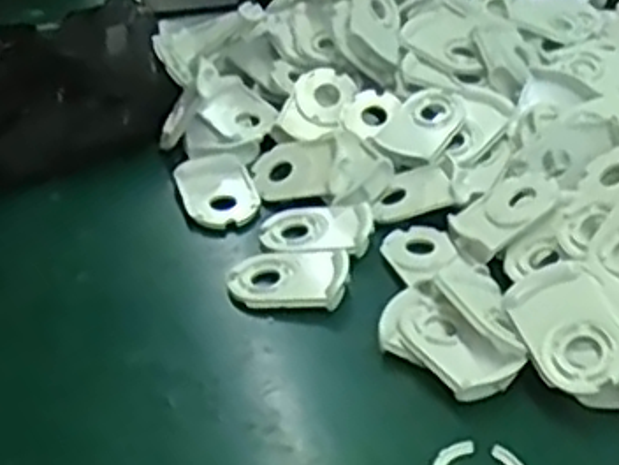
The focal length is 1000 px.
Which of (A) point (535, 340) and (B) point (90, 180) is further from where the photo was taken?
(B) point (90, 180)

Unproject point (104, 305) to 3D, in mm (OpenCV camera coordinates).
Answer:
(-142, 51, 689)

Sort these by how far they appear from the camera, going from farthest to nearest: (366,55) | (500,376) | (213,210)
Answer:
(366,55), (213,210), (500,376)

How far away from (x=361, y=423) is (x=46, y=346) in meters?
0.212

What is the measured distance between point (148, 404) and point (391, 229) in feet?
0.820

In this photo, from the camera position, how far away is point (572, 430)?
0.603 metres

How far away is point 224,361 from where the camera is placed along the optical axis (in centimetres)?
64.6

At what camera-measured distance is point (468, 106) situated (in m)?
0.843

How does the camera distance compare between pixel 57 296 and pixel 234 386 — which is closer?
pixel 234 386

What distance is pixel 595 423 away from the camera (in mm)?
608

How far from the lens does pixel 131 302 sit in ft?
2.280

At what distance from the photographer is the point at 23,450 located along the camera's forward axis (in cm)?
58.2

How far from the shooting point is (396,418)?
612mm

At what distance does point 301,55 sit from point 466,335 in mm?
363

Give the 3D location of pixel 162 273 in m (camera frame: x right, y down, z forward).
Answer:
(-0.106, 0.030, 0.721)

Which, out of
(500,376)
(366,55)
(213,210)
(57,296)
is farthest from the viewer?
(366,55)

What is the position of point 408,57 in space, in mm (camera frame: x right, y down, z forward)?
(90, -158, 901)

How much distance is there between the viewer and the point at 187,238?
764mm

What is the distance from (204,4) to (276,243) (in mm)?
493

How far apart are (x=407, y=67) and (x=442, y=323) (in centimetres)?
31.5

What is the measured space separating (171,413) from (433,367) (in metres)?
0.167

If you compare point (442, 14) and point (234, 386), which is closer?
point (234, 386)

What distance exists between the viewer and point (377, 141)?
81.6cm
